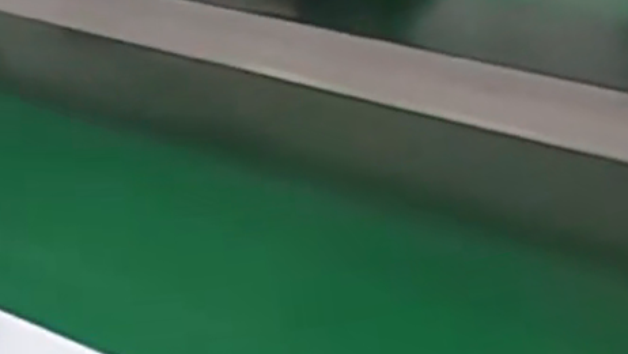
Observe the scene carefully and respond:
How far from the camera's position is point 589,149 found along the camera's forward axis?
0.708 m

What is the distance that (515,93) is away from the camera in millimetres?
738

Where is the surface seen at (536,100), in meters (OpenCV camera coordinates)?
(0.174, -0.060, 0.732)

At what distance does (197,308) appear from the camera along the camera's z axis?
2.613ft

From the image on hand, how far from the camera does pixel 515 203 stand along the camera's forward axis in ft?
2.464

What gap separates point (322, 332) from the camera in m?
0.797

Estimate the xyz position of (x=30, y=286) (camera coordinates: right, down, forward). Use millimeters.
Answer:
(-236, 91, 780)

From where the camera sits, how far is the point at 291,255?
0.799 meters

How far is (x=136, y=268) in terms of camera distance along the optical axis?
0.798 m

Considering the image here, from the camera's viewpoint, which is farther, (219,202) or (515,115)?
(219,202)

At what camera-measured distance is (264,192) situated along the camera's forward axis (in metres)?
0.805

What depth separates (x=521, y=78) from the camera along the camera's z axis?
0.746m

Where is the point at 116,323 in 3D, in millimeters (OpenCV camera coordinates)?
(-166, 122, 786)

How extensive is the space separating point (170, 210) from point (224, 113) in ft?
0.327

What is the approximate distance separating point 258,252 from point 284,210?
4.2 cm

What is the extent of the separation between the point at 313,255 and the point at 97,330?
191 millimetres

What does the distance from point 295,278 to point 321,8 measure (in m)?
0.287

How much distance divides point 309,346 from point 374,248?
100 mm

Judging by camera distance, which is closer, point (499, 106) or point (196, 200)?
point (499, 106)

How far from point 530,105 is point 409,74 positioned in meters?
0.105
